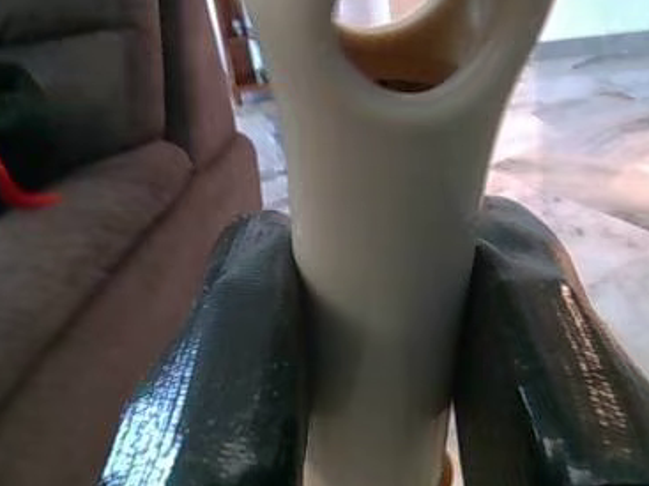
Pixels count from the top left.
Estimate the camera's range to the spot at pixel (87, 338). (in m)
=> 0.898
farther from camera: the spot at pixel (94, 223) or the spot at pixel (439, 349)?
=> spot at pixel (94, 223)
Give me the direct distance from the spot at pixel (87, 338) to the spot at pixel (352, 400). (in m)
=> 0.871
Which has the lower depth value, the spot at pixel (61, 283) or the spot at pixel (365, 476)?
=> spot at pixel (365, 476)
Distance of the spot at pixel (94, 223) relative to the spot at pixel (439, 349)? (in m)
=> 0.884
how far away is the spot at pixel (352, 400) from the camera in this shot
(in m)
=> 0.085
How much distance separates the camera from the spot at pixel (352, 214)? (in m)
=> 0.072
